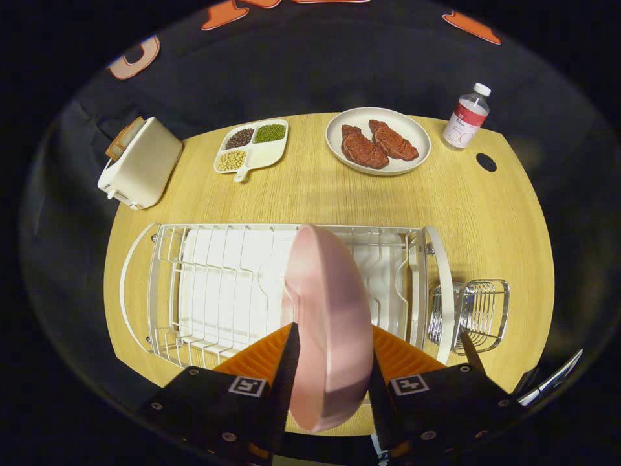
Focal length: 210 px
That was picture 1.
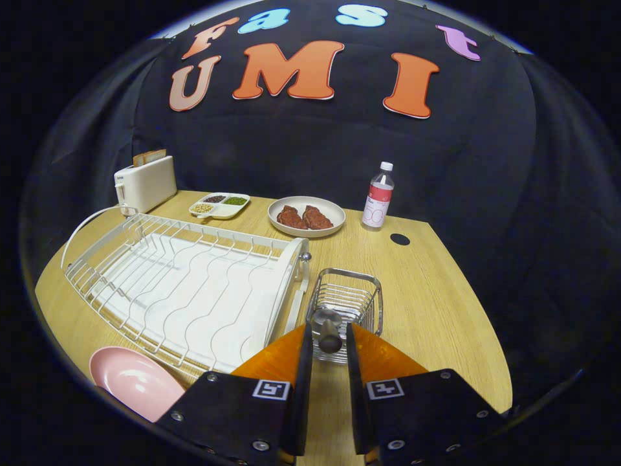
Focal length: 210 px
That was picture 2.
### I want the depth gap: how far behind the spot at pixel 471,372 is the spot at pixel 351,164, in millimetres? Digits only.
445

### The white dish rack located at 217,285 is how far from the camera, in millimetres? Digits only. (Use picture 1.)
300

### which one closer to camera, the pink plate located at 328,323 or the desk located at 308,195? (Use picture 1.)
pink plate

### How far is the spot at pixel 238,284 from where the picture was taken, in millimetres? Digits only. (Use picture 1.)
296

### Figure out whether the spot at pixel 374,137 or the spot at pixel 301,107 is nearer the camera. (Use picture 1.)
spot at pixel 374,137

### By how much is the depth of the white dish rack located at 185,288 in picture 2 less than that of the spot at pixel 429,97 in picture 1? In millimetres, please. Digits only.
63

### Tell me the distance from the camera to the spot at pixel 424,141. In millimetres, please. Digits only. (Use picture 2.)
507

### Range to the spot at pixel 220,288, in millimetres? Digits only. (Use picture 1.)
298

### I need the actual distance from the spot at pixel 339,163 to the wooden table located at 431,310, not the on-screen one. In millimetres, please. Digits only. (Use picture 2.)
518

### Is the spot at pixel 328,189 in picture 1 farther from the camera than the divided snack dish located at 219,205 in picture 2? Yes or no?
No

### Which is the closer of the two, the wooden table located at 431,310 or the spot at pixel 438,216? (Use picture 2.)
wooden table located at 431,310

